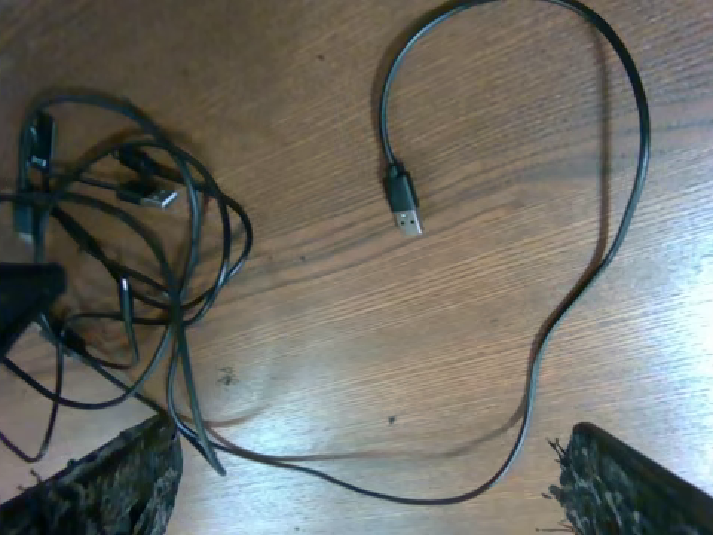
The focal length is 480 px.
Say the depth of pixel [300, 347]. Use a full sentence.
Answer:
In camera coordinates, pixel [300, 347] has a depth of 288 millimeters.
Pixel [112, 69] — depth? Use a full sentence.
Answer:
Pixel [112, 69] appears at a camera distance of 248 millimeters.
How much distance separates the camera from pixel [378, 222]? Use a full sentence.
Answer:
In camera coordinates, pixel [378, 222] has a depth of 243 millimeters.
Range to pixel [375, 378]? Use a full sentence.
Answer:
From the viewpoint of this photo, pixel [375, 378] is 283 millimeters away.
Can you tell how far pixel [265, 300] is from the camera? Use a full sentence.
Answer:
Judging by eye, pixel [265, 300] is 281 millimeters from the camera.
